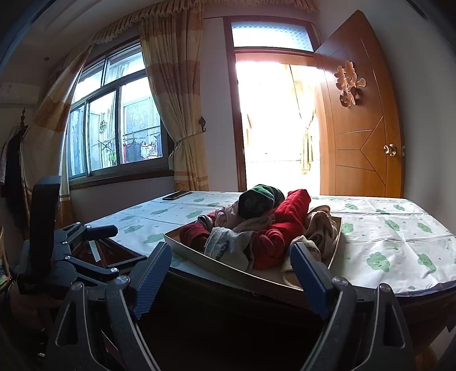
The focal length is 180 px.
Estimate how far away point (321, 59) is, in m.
0.983
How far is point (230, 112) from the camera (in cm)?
127.7
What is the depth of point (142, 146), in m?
1.501
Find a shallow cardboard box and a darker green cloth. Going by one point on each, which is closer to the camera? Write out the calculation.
Shallow cardboard box: at (266, 282), depth ≈ 19.3 cm
Darker green cloth: at (258, 200), depth ≈ 32.5 cm
Depths: 19.3 < 32.5
Closer: shallow cardboard box
